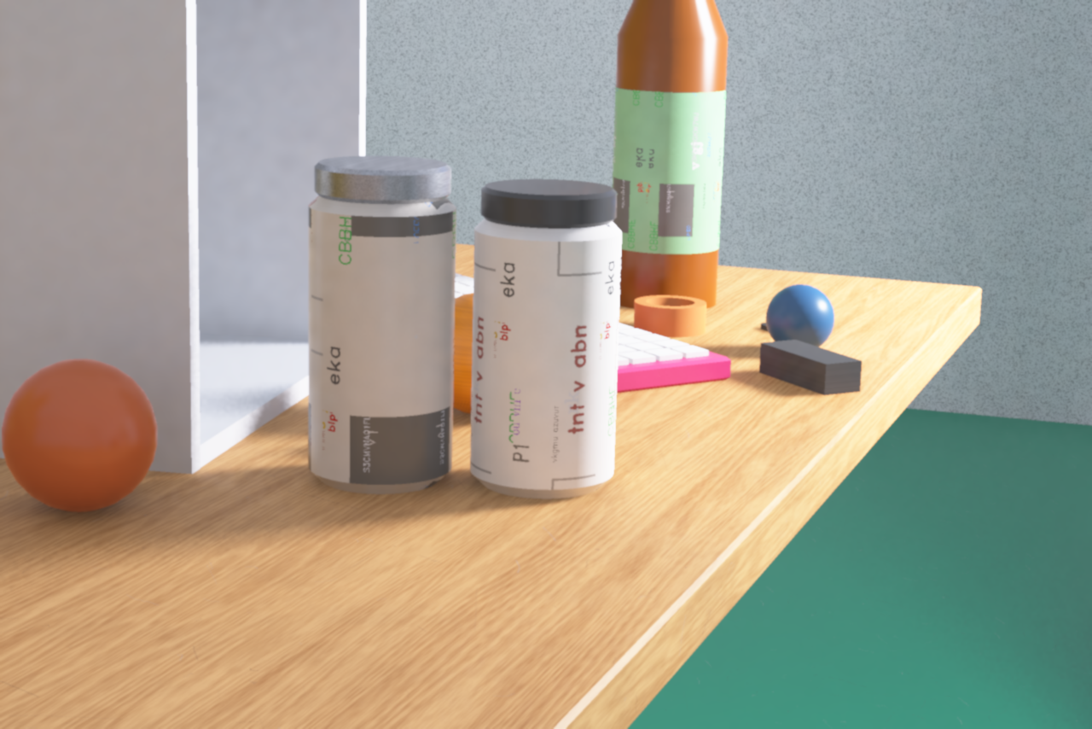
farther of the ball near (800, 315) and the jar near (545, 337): The ball.
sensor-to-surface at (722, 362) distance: 117.6 cm.
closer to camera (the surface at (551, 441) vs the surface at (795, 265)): The surface at (551, 441).
